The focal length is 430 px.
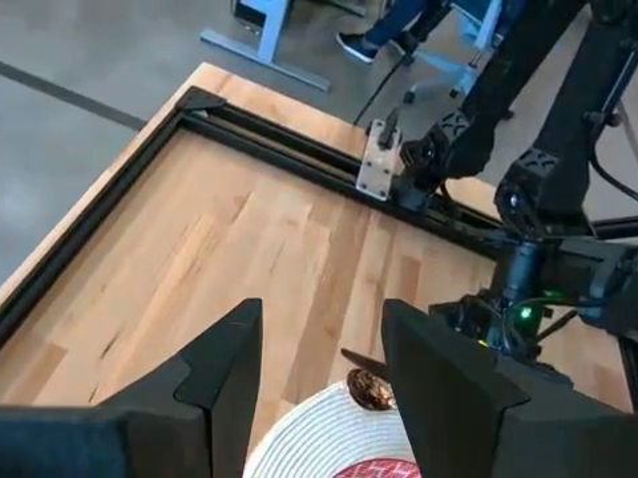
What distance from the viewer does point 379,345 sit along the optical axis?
53.1 centimetres

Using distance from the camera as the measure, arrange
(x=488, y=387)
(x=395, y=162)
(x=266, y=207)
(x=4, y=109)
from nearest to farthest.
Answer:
(x=488, y=387), (x=266, y=207), (x=395, y=162), (x=4, y=109)

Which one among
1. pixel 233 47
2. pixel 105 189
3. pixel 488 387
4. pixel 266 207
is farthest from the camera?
pixel 233 47

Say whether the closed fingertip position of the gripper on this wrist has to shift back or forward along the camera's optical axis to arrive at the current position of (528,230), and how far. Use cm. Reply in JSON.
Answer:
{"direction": "forward", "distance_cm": 33.6}

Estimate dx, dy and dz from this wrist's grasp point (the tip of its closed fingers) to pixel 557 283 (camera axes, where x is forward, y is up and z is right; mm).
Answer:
(320, -23, 227)

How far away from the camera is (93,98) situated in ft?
5.608

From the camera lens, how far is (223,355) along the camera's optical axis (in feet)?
0.236

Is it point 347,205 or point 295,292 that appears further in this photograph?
point 347,205

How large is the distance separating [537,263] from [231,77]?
0.576 metres

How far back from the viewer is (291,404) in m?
0.453

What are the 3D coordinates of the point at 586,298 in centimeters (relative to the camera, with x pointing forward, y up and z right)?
(40.2, -5.3, 23.7)

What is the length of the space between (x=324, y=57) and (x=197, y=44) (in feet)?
2.389

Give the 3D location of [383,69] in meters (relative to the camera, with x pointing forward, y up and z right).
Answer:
(2.610, 1.010, 0.377)

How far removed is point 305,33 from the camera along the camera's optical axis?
2.580 meters

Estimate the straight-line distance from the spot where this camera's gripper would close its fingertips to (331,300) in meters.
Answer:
0.441

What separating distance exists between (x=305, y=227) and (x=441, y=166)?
20.5cm

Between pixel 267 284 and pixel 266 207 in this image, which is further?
pixel 266 207

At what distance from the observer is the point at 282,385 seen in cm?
46.1

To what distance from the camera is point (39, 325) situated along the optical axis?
1.350 ft

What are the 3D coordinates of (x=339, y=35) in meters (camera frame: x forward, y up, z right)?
(2.626, 1.234, 0.118)

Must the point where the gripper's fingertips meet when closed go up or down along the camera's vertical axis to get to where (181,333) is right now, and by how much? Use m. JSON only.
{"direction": "down", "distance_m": 0.084}

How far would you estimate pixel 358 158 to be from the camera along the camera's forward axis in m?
0.715

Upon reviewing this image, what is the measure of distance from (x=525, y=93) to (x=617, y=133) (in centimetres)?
61.8

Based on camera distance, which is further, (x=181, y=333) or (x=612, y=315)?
(x=181, y=333)

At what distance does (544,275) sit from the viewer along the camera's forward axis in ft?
1.461

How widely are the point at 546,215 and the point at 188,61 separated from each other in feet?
6.614

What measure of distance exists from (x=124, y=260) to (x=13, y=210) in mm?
1127
